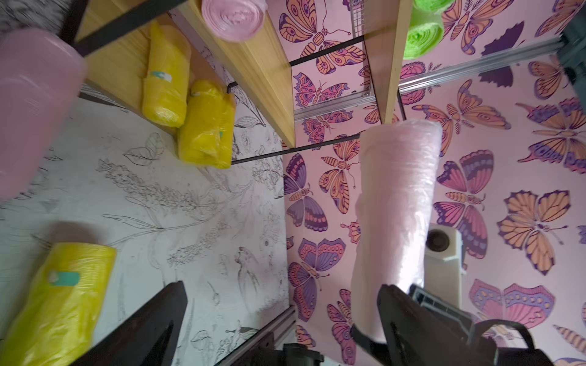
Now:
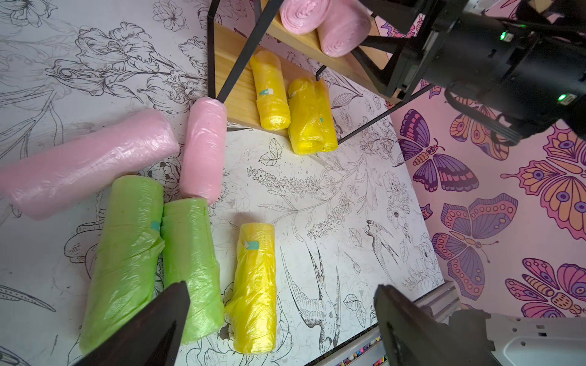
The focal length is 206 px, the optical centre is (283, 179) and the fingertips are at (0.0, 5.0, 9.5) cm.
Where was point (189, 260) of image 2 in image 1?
out of view
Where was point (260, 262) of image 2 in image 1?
[73, 306]
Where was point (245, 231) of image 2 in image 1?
[59, 255]
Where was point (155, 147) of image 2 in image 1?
out of view
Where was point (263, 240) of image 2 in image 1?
[90, 272]
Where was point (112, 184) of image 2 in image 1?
out of view
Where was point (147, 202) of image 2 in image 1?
out of view
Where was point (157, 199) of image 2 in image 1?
out of view
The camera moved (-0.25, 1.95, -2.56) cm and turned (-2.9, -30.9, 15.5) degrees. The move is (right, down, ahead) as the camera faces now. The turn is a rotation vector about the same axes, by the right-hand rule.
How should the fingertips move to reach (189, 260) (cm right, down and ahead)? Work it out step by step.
In image 1: out of view, so can't triangulate
Estimated depth ≈ 21.5 cm
Right of the camera ≈ -9.9 cm
Down from the camera ≈ 7.9 cm
Offset = (right, down, depth) − fingertips = (-9.9, 7.9, 21.5) − (0.0, 5.0, 9.5) = (-9.9, 2.9, 12.0) cm
Between the fingers? no
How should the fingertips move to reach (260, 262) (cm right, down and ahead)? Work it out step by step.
In image 1: (73, 306)
Lens distortion: small
With the camera's turn undone = (73, 306) rotated by (2.9, 30.9, -15.5) degrees = (257, 288)
Disparity in y = 288 − 262 = 26 px
Pixels from centre = 288 − 179 = 109 px
Depth = (focal length × move down − pixels from centre × move ahead) ÷ disparity = (206 × 1.95 − 109 × (-2.56)) ÷ 26 = (401.7 − (-279.04)) ÷ 26 = 680.74 ÷ 26 = 26.2 cm
Right of the camera ≈ -2.9 cm
Down from the camera ≈ 9.9 cm
Offset = (right, down, depth) − fingertips = (-2.9, 9.9, 26.2) − (0.0, 5.0, 9.5) = (-2.9, 4.9, 16.7) cm
Between the fingers? no
